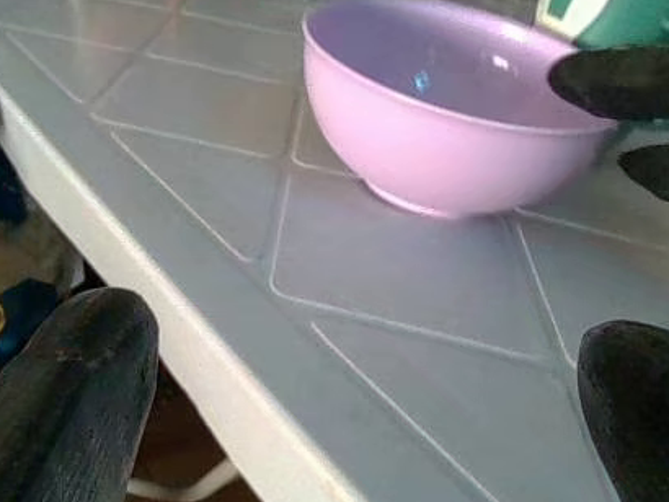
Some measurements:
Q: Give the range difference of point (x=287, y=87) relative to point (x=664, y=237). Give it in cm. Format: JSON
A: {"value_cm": 9.0}
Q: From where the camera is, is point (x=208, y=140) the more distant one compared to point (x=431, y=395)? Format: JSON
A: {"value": true}
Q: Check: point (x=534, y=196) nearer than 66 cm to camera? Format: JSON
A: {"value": true}
